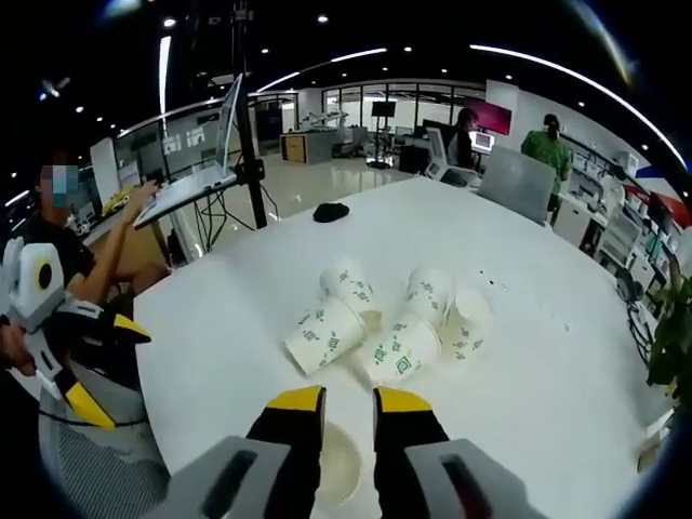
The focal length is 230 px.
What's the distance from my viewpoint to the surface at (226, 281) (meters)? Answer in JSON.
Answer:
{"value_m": 0.390}
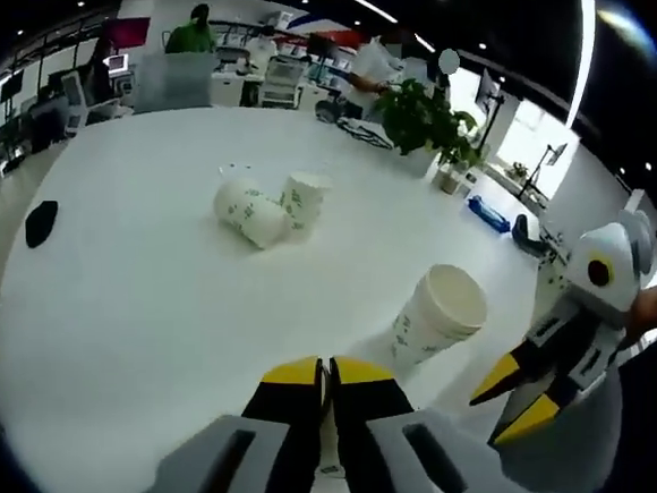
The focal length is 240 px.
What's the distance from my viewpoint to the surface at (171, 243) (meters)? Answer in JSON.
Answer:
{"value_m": 0.261}
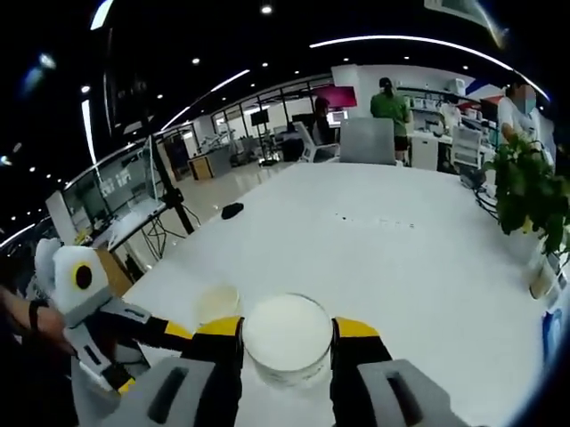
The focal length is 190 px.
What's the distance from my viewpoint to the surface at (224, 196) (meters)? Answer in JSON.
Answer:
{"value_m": 3.101}
